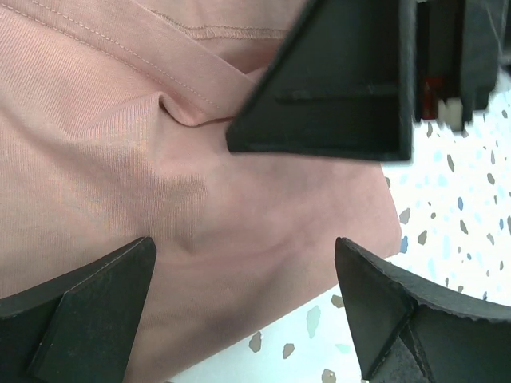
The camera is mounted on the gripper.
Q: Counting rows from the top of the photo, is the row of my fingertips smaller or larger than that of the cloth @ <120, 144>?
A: Larger.
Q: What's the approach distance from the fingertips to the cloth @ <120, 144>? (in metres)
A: 0.022 metres.
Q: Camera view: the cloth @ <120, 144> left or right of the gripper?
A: Left.
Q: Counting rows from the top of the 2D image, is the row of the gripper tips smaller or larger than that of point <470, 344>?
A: Smaller.
